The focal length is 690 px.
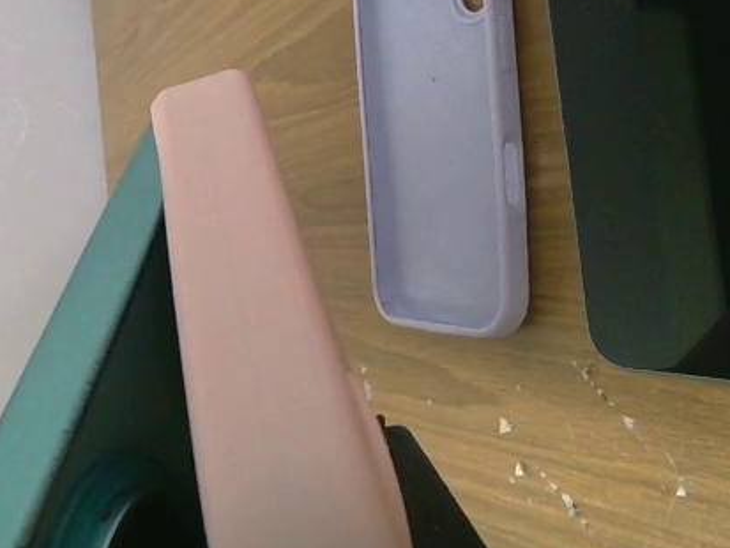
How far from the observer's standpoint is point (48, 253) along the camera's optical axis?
694mm

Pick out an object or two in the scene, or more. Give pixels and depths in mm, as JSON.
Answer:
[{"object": "empty lilac case", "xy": [451, 103], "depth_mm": 242}]

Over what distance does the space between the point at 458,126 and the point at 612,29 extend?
69mm

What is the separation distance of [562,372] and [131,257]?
181mm

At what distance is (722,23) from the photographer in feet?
0.521

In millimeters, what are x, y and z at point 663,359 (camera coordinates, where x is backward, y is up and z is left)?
(-184, -22, -78)

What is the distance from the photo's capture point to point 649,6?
0.173 meters

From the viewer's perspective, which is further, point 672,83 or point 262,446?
point 672,83

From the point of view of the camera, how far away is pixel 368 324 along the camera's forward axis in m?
0.310

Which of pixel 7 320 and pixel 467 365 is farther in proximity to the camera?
pixel 7 320

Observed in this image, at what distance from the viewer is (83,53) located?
0.709 metres

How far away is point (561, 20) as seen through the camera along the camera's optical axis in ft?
0.642

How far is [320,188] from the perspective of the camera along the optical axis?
33.1 cm

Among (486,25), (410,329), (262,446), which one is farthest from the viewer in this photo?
(410,329)

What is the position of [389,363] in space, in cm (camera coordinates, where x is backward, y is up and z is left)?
(-30.0, -3.8, -1.0)

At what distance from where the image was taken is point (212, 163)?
0.072 m

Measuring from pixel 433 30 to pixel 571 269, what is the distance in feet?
0.327

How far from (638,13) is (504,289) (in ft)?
0.289
